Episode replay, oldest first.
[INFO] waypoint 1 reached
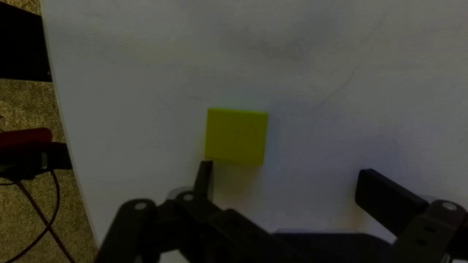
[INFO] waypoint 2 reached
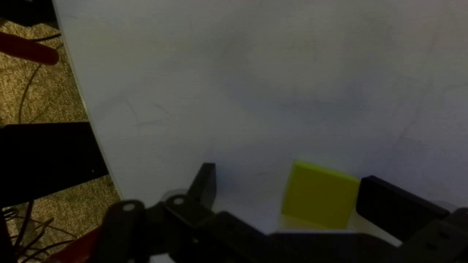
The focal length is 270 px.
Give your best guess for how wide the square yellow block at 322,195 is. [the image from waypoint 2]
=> 3.5 cm
